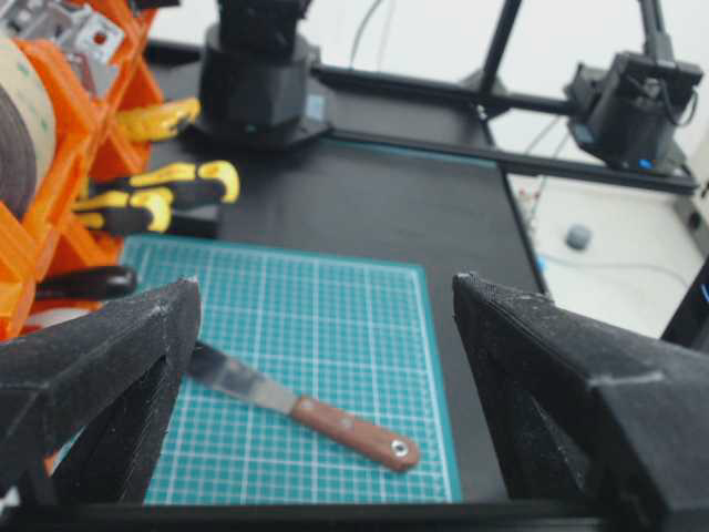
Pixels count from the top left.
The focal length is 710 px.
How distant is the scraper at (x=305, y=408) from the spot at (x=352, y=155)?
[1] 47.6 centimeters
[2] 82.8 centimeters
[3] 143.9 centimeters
1
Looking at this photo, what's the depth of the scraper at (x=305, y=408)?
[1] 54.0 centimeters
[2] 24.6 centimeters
1
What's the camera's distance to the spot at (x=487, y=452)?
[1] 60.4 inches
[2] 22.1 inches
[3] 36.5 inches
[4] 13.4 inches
2
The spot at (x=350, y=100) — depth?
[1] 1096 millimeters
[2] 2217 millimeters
1
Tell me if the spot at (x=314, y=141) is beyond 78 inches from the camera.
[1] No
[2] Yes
1
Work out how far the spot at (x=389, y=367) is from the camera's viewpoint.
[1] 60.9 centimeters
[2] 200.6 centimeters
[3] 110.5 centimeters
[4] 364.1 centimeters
1
